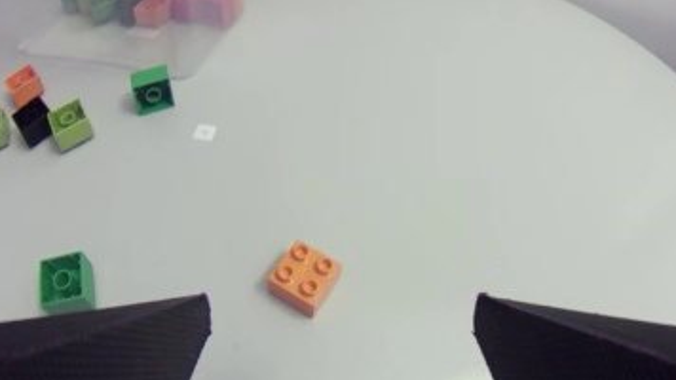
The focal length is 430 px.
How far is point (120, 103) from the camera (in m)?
0.329
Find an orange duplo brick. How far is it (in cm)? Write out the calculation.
Position in the image: (302, 276)
Edge pixels: (279, 261), (329, 293)
Apparent span = √((329 - 279)² + (293 - 261)²) = 59 px
Actual span ≈ 3.3 cm
Distance from the camera = focal length · actual span / apparent span = 430 · 3.3 / 59 = 24.1 cm
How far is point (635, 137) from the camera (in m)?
0.390
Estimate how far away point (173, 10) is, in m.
0.288
